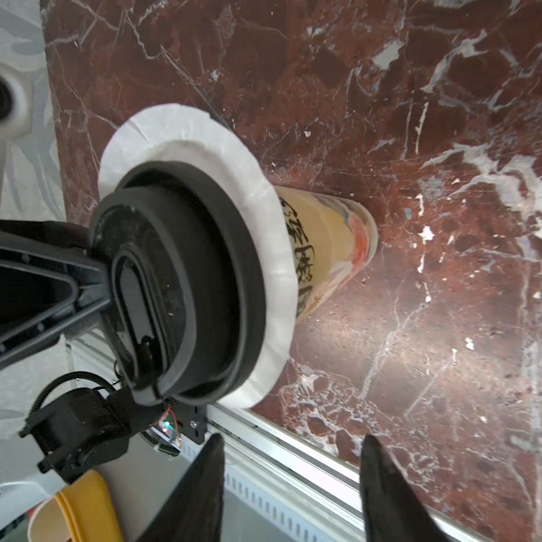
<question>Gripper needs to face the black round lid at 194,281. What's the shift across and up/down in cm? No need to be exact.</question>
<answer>3 cm to the left, 4 cm up.</answer>
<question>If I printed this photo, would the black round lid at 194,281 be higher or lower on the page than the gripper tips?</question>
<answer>Higher.</answer>
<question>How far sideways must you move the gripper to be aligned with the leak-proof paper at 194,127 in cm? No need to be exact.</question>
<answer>3 cm to the left.</answer>
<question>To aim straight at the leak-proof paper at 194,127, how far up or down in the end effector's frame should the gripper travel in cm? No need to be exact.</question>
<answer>8 cm up.</answer>
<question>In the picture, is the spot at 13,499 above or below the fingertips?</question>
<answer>Below.</answer>
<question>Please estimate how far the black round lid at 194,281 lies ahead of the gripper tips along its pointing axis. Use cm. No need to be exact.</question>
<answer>2 cm.</answer>
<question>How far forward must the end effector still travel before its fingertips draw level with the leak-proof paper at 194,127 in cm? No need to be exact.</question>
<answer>6 cm.</answer>
